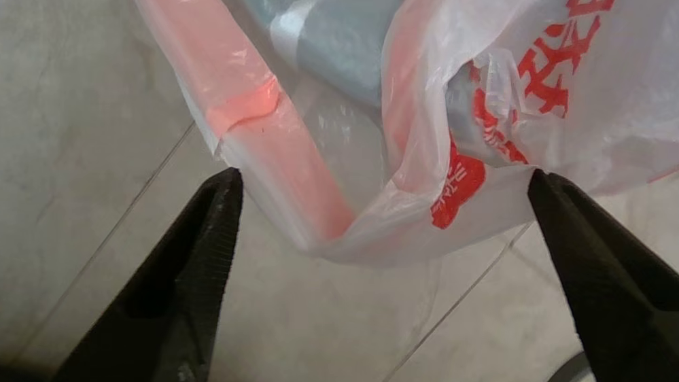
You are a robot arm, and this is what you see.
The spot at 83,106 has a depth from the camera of 0.441 metres.
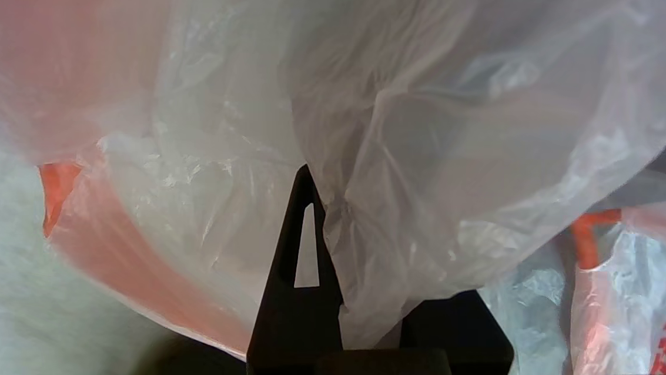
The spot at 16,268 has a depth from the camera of 0.386 metres.
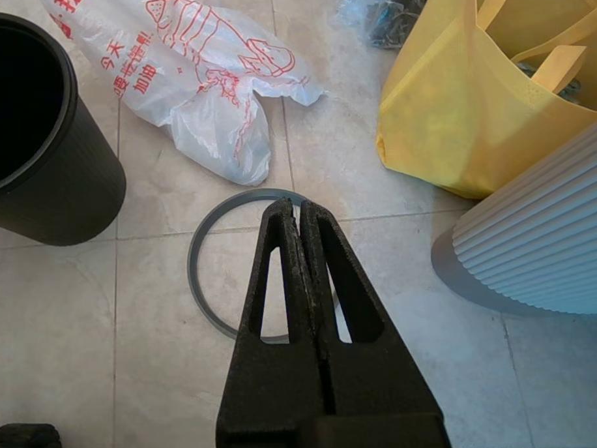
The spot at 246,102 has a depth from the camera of 0.672 metres.
